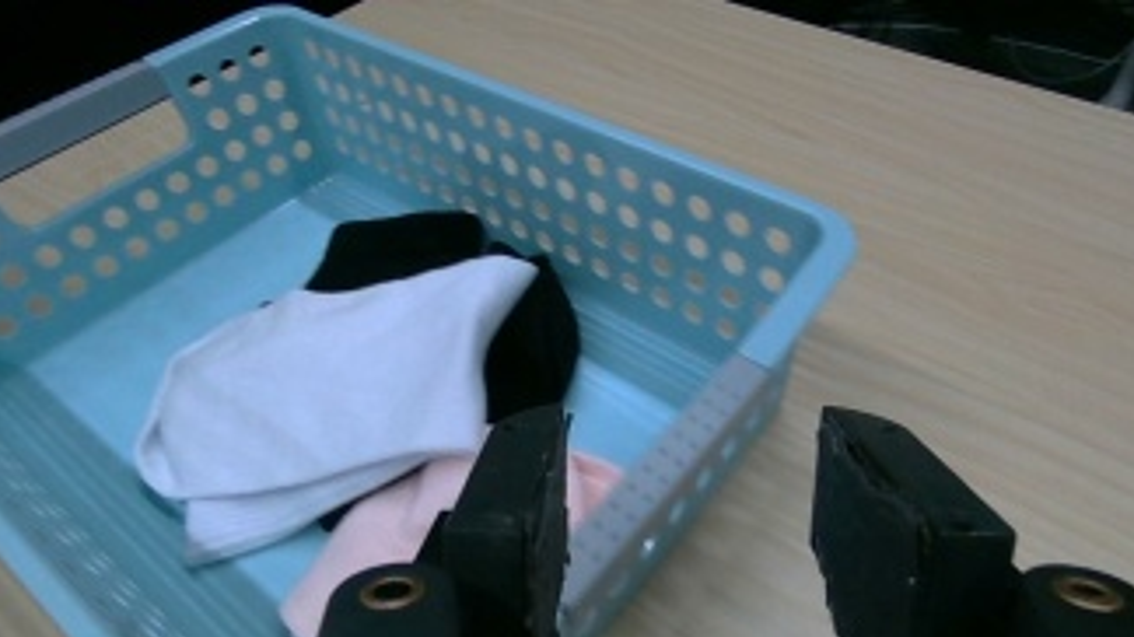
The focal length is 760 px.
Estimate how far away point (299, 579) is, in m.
0.252
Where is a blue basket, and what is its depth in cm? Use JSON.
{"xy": [341, 131], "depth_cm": 36.7}
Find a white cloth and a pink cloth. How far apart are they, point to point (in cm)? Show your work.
White cloth: at (323, 393), depth ≈ 25.4 cm
Pink cloth: at (383, 533), depth ≈ 24.1 cm
Offset across the image ≈ 5.1 cm
Depth offset = 25.4 - 24.1 = 1.3 cm
Straight-line distance = √(offset across the image² + depth offset²) = √(5.1² + 1.3²) = 5.3 cm
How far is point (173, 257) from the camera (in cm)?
34.7
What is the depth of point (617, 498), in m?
0.169
